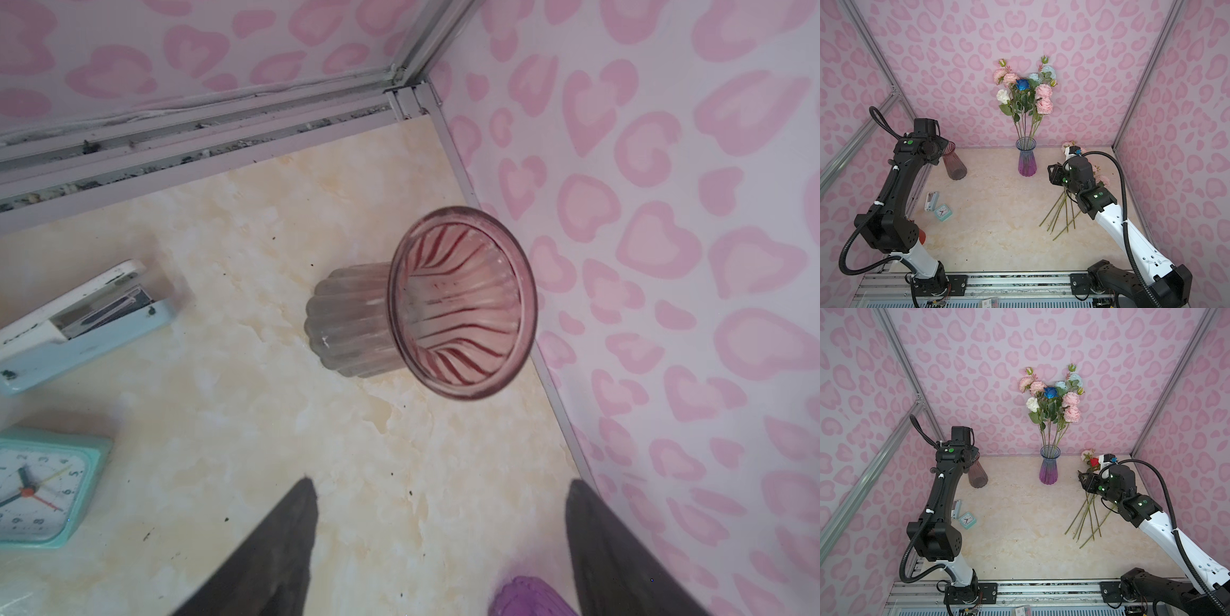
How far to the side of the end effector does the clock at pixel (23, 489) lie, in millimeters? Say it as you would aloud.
left by two hundred sixty-three millimetres
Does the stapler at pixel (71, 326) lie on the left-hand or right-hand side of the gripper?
left
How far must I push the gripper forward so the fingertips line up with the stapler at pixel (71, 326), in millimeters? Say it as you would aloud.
one hundred fifty-three millimetres
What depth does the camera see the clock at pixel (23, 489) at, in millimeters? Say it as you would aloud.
two hundred twenty-eight millimetres
